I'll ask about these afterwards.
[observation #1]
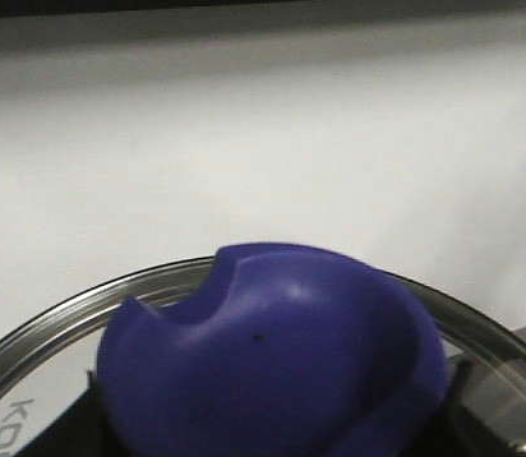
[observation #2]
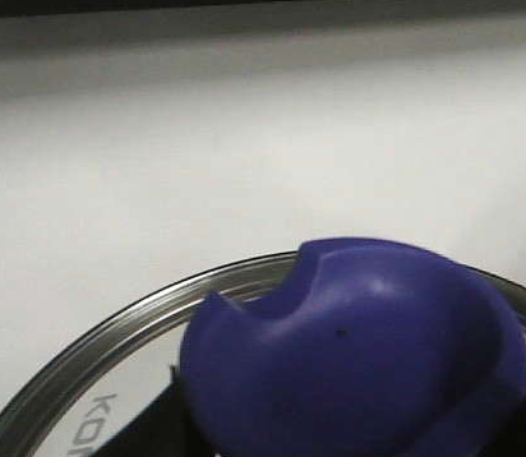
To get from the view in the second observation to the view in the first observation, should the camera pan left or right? right
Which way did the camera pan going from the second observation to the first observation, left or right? right
